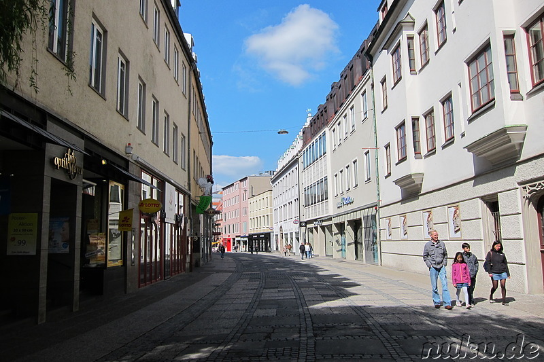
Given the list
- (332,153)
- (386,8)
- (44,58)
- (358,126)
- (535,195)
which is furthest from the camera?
(332,153)

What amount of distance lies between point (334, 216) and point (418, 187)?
1957cm

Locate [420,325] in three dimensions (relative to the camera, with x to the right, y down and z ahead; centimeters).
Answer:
(264, 258, 838)

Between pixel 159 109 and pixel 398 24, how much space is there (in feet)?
37.9

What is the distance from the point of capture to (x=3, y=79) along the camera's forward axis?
5.14 metres

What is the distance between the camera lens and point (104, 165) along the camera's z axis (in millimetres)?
12359

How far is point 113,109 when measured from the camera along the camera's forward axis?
13.3m

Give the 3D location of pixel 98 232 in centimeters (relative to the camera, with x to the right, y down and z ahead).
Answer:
(-489, 145, 1325)

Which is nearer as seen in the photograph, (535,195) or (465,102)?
(535,195)

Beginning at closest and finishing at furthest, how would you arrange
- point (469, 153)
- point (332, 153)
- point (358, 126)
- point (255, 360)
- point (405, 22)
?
point (255, 360), point (469, 153), point (405, 22), point (358, 126), point (332, 153)

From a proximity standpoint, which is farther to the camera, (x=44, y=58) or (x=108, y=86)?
(x=108, y=86)

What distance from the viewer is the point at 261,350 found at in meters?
6.82

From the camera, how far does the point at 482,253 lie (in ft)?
48.8

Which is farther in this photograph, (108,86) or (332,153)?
(332,153)

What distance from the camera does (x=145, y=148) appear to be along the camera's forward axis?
55.6ft

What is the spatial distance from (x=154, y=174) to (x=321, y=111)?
30148mm

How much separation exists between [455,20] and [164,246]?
14.2 metres

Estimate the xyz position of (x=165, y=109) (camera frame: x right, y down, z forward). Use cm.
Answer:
(-464, -314, 2055)

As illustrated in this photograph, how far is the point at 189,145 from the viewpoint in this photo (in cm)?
2788

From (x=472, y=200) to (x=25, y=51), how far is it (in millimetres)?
13270

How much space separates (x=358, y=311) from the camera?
1010 centimetres

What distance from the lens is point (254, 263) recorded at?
3475cm

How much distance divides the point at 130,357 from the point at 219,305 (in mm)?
5389
